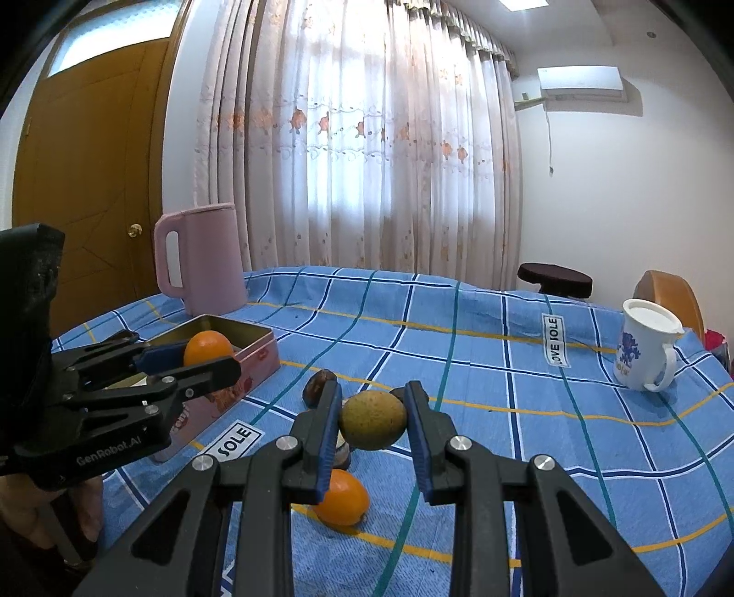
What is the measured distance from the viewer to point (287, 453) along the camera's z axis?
7.1 cm

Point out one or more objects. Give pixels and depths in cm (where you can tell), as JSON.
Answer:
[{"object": "orange", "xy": [342, 498], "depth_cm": 14.0}, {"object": "yellow-green fruit", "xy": [373, 420], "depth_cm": 10.1}, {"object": "dark brown fruit", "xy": [319, 386]}]

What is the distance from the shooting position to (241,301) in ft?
1.76

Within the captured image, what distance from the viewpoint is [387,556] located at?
0.12m

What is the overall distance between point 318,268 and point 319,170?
32.83 inches

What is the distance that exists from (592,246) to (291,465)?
2.60 meters

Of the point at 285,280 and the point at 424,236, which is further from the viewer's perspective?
the point at 424,236

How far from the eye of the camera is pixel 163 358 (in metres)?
0.15

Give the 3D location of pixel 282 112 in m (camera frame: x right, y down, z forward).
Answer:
(-0.389, -0.905, 0.967)

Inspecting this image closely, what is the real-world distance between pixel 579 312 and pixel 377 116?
1.38 metres

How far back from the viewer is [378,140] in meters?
1.26

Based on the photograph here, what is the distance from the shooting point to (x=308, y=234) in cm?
118.6

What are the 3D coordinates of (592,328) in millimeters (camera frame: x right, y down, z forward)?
(338, 18, 329)

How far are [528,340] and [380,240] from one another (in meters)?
1.19

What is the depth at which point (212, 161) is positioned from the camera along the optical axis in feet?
2.77

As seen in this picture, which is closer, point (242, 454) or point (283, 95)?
point (242, 454)

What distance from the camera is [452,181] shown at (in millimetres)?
1627

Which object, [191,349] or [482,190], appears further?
[482,190]
